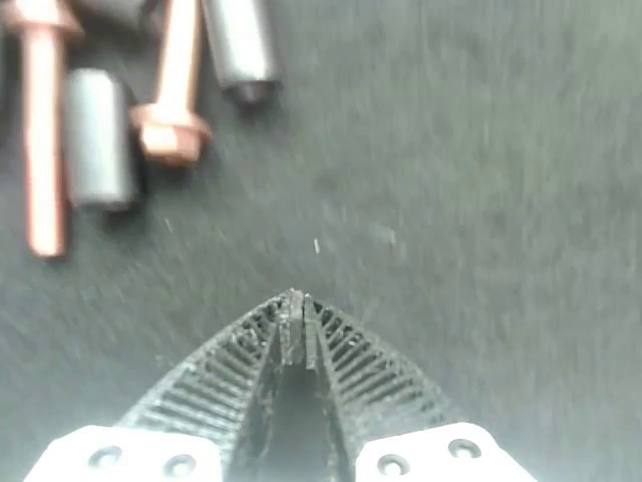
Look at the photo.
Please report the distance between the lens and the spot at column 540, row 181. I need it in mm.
I'd estimate 127 millimetres.

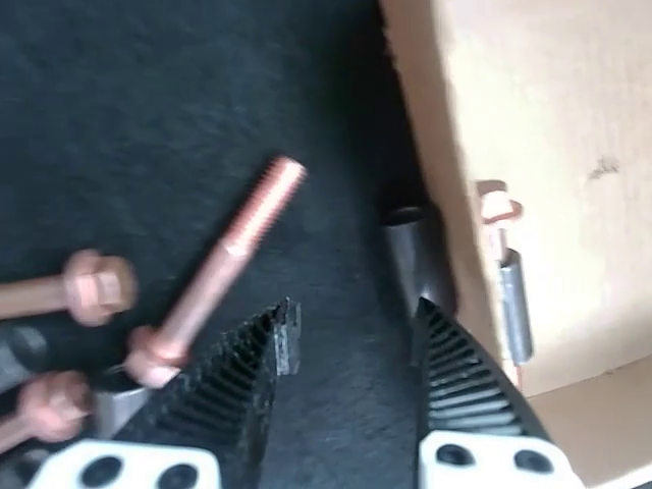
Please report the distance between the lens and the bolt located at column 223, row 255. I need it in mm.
I'd estimate 140 millimetres.

